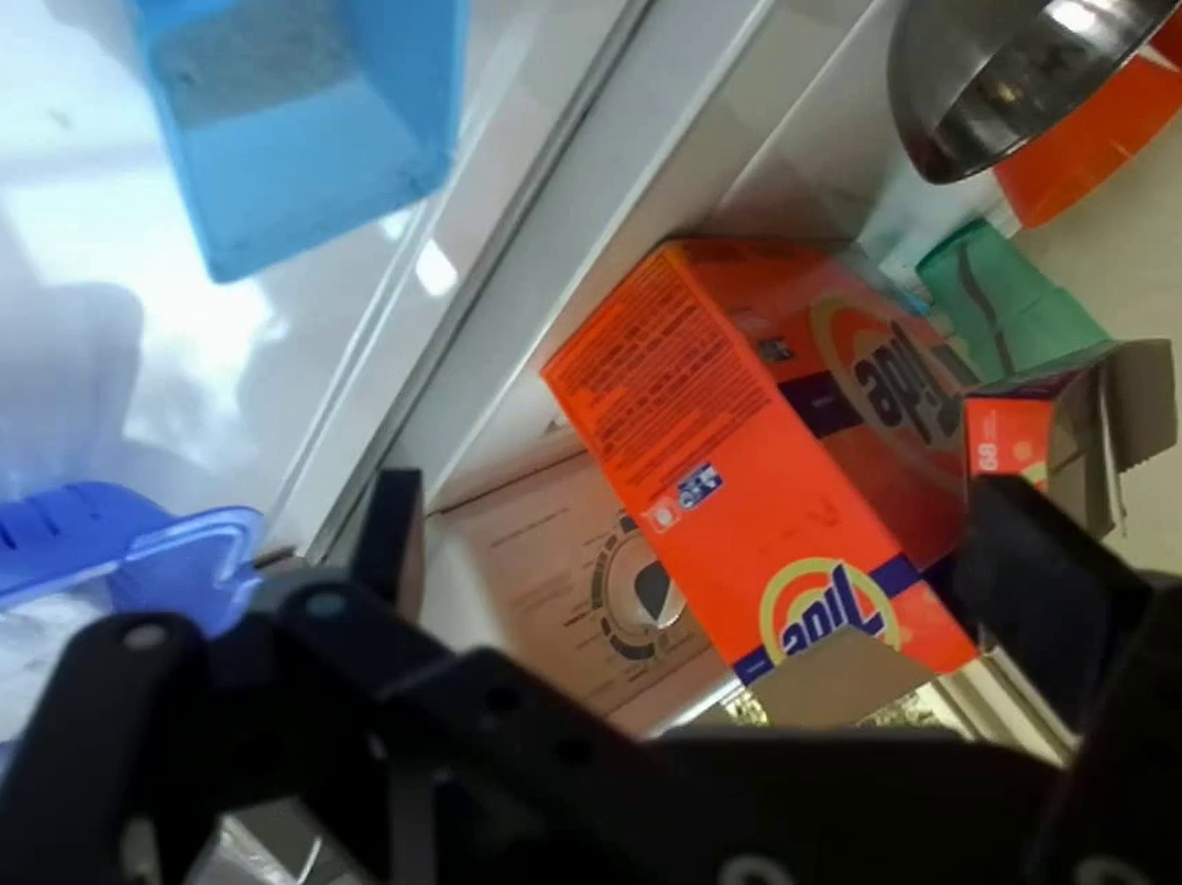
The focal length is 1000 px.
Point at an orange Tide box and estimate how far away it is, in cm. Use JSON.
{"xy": [753, 448], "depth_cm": 43.4}
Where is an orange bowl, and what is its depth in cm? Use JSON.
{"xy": [1095, 148], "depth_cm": 59.7}
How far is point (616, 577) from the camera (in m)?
0.611
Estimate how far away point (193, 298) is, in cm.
29.3
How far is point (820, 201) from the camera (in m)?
0.527
